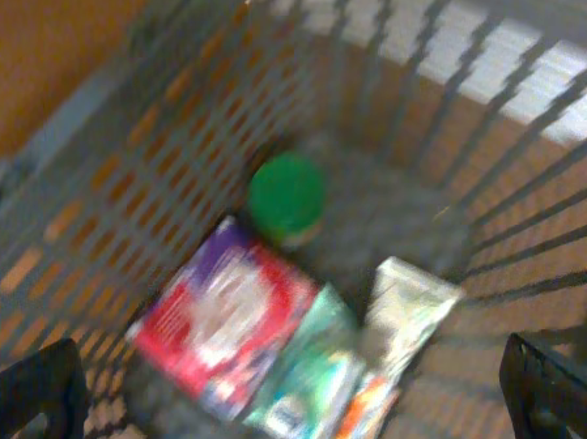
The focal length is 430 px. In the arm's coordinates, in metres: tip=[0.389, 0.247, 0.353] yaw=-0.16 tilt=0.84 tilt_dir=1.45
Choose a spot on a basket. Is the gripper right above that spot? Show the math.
Basket: pixel (486, 97)
Spot straight below the gripper: (306, 375)
Offset right in the picture: about 0.139 m
Offset up in the picture: about 0.198 m
Picture right, in the arm's axes = (cos(yaw), sin(yaw)) = (cos(-0.16), sin(-0.16)) = (0.987, -0.159)
Picture up, in the arm's axes = (-sin(yaw), cos(yaw)) = (0.159, 0.987)
Move = offset right * picture right + offset up * picture up = 0.139 * (0.987, -0.159) + 0.198 * (0.159, 0.987) = (0.169, 0.173) m
Goal = tip + move = (0.389, 0.247) + (0.169, 0.173) = (0.558, 0.420) m
Length of the move = sqrt(0.169^2 + 0.173^2) = 0.242 m
Lined up (within 0.02 m)? 0.242 >= 0.02, so no
